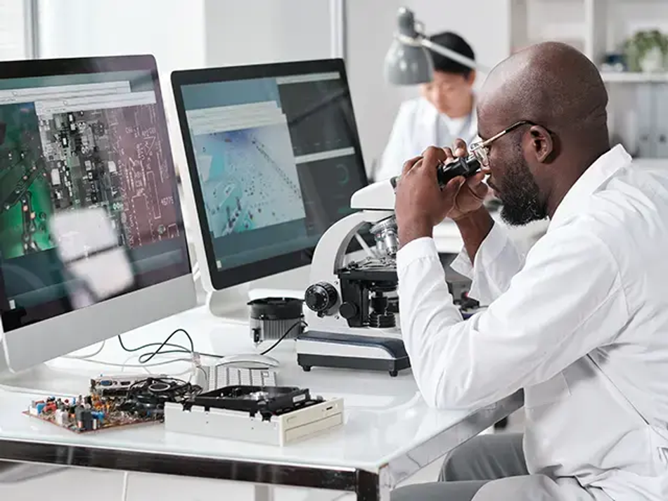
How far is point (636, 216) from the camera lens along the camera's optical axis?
65.5 inches

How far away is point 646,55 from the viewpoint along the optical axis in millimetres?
5496

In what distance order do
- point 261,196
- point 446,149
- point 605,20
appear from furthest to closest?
point 605,20 → point 261,196 → point 446,149

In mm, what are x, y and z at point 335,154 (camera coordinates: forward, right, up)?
(2637, 4, 205)

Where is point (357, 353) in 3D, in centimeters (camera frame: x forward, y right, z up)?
(199, 4, -17)

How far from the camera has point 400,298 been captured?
1.78 metres

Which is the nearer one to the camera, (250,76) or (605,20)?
(250,76)

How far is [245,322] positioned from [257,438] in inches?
34.6

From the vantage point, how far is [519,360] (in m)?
1.61

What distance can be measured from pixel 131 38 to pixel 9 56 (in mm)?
569

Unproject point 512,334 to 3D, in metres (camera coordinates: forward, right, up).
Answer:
(1.60, 0.23, -0.11)

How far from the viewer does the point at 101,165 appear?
6.48 ft

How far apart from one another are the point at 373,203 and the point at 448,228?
77.2 inches

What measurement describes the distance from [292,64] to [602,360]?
1.11 m

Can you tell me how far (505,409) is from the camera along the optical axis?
6.15 feet

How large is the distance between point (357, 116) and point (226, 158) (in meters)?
3.73

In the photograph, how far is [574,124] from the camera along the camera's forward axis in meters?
1.75

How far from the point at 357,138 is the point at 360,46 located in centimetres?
333

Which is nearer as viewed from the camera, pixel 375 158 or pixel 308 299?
pixel 308 299

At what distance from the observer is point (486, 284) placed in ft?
7.01

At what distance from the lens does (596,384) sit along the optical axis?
170cm

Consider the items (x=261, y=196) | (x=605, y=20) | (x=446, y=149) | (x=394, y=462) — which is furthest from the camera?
(x=605, y=20)

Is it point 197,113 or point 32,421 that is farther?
point 197,113
